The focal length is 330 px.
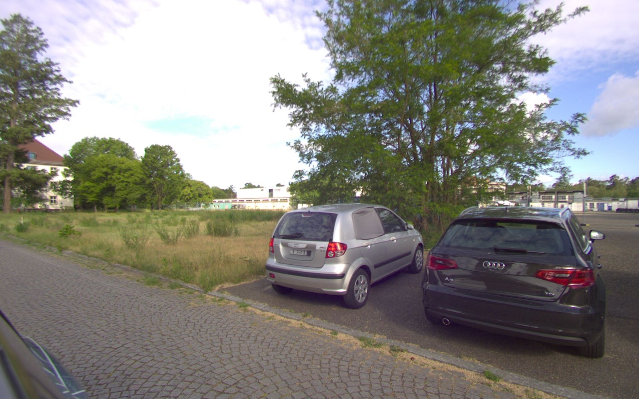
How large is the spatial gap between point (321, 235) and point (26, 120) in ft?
203

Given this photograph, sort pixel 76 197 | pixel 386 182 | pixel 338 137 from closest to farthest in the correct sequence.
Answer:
pixel 338 137 < pixel 386 182 < pixel 76 197

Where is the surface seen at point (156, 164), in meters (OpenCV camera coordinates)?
(-25.20, -5.35, 52.97)

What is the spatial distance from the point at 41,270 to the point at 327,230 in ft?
24.3

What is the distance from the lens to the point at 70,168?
248 ft

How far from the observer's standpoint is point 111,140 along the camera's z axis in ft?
259

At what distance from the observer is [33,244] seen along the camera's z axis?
13.9m

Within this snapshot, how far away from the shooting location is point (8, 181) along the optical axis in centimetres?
4923

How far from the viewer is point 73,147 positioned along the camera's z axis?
78.8 meters

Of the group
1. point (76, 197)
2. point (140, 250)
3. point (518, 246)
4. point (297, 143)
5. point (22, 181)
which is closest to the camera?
point (518, 246)

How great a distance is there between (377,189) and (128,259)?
7.02 metres

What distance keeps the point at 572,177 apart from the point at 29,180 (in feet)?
204

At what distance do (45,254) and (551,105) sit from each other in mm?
15652

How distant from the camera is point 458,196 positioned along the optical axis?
15125mm

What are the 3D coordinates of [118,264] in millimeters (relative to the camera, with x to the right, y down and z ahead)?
(-5083, 1677, 8626)

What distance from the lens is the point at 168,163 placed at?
54.1m

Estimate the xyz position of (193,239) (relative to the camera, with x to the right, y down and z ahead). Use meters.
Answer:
(-4.99, 1.64, 13.71)

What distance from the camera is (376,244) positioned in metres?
5.13

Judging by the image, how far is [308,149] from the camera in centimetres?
1253

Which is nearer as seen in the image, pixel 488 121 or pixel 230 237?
pixel 488 121

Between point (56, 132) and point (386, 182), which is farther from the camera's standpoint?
point (56, 132)

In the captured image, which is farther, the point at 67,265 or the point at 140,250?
the point at 140,250

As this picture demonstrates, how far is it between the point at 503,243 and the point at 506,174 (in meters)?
9.21
